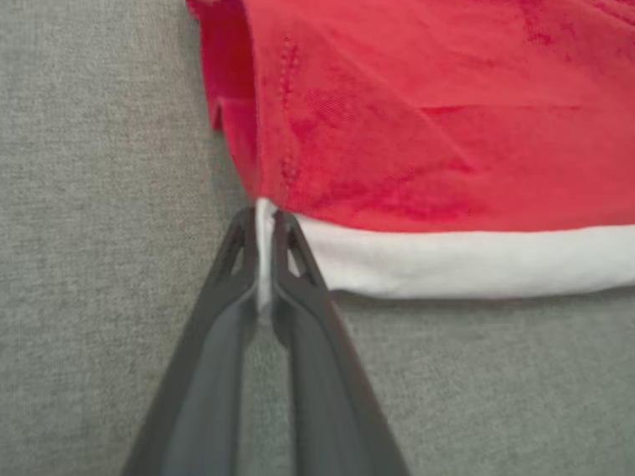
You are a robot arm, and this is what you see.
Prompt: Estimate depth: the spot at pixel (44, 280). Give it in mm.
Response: approx. 91 mm

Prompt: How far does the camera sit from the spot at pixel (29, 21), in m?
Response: approx. 0.115 m

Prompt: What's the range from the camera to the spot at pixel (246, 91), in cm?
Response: approx. 12.5 cm

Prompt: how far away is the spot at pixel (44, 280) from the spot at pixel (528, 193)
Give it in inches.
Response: approx. 6.3 in

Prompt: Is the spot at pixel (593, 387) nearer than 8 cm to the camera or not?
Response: no

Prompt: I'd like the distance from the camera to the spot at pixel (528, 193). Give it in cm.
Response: approx. 16.2 cm

